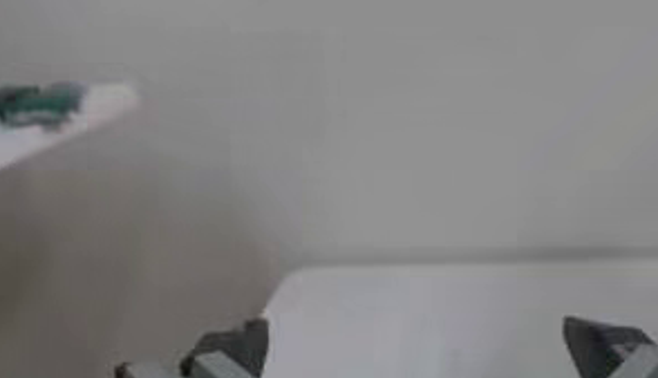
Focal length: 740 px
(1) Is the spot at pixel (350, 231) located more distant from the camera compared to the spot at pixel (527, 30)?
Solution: yes
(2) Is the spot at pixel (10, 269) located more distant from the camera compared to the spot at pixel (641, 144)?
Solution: yes
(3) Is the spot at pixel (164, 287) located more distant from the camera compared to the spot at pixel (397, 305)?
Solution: yes
